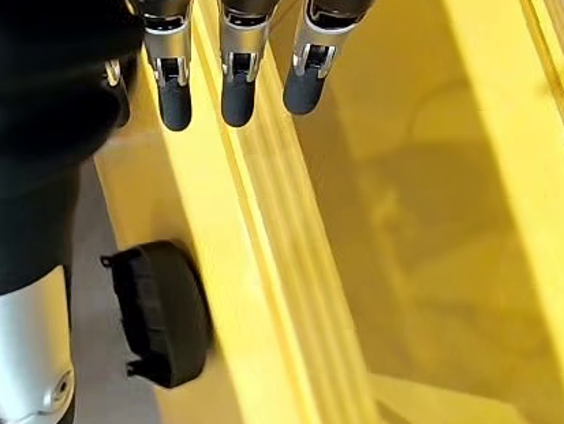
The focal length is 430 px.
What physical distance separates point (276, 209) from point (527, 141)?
32.7 centimetres

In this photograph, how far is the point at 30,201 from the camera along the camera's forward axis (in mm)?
57

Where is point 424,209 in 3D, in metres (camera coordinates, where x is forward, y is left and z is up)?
(0.591, -0.180, 0.003)

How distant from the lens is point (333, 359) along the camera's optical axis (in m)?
0.23

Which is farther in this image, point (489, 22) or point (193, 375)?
point (489, 22)

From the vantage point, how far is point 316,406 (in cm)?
22.6

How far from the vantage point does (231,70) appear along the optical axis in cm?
15.2

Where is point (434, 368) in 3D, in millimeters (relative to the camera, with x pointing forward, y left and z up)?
(689, -222, -231)

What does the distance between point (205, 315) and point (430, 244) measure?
1.243 ft

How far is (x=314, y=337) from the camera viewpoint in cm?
22.8

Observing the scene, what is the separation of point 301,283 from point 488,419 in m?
0.54

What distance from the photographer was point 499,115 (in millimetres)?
459

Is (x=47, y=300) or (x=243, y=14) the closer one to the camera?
(x=47, y=300)

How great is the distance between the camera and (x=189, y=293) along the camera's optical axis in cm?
29.5

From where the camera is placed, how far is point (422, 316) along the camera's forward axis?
0.67 m

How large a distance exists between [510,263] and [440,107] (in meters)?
0.18

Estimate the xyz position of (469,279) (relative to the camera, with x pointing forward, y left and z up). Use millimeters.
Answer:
(570, -224, -82)

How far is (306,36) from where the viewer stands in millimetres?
134

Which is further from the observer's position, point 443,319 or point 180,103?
point 443,319

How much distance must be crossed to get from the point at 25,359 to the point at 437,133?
522 mm

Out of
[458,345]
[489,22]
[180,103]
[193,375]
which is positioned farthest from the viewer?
[458,345]

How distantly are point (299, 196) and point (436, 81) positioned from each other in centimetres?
34.6

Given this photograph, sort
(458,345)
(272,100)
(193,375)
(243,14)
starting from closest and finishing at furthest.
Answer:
(243,14) → (272,100) → (193,375) → (458,345)
